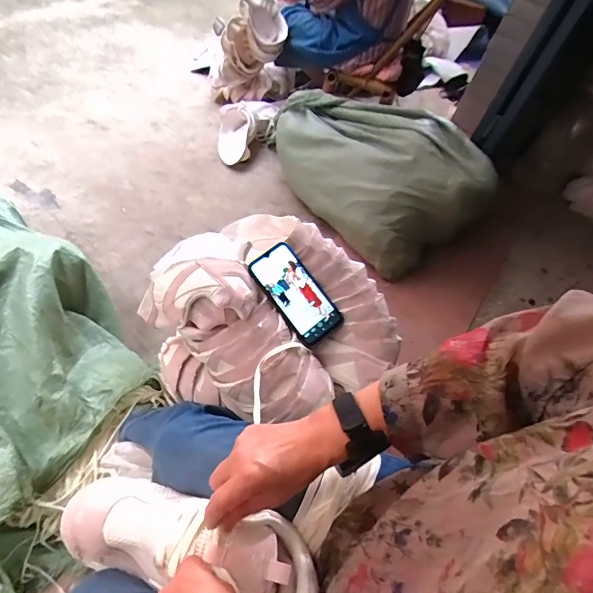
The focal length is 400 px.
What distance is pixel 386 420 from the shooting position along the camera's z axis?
0.35 metres

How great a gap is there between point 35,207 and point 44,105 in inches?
27.62

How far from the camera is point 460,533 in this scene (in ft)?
0.87

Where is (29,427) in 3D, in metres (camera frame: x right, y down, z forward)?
(-0.484, 0.238, 0.718)

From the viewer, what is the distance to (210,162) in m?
1.56

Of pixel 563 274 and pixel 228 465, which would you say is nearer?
pixel 228 465

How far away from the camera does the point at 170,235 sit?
4.199ft

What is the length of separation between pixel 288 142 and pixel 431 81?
63.32 inches

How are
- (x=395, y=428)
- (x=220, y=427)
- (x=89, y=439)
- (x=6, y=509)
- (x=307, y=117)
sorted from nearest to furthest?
(x=395, y=428), (x=220, y=427), (x=6, y=509), (x=89, y=439), (x=307, y=117)

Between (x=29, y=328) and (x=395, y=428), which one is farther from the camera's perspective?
(x=29, y=328)

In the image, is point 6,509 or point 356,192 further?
point 356,192

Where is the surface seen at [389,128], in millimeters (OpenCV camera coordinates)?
(282, -510, 1196)

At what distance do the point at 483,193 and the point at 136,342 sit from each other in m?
1.06

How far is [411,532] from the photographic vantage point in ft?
1.01

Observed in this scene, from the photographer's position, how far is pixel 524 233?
1.38 m

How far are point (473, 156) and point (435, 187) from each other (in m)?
0.22

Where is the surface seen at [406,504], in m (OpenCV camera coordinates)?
(0.088, 0.167, 0.317)

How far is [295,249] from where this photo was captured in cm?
65.0

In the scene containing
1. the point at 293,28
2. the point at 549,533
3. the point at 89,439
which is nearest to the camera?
the point at 549,533

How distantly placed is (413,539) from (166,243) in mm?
1136

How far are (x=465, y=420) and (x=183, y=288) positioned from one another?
0.40m

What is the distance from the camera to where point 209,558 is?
359mm

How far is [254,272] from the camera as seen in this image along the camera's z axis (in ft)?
2.05
